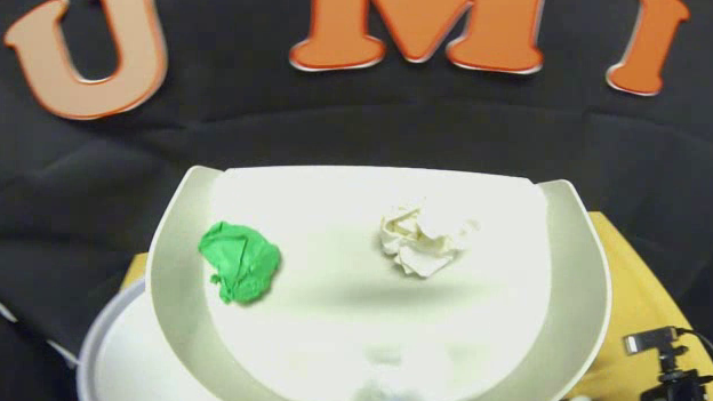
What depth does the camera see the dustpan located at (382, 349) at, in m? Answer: About 0.142 m
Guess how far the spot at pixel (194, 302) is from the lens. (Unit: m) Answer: About 0.146 m
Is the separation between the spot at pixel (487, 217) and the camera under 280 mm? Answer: Yes
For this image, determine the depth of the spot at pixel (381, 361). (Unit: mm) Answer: About 138 mm
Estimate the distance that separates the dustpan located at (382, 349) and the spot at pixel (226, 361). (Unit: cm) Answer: About 6.7 cm
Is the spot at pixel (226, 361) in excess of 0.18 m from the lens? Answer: No
